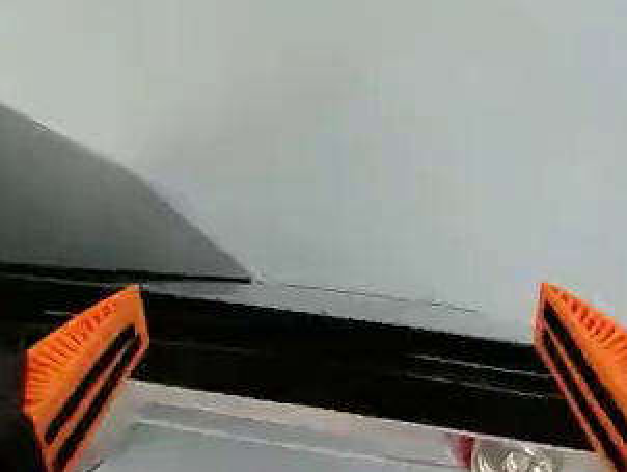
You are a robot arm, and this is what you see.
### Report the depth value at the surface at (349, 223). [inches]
About 41.2 in

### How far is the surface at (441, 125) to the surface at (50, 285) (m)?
About 0.917 m

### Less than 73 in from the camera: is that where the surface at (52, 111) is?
Yes

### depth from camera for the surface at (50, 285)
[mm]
About 270 mm

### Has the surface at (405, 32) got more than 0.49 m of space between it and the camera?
Yes

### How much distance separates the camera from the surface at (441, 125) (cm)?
About 104.4 cm

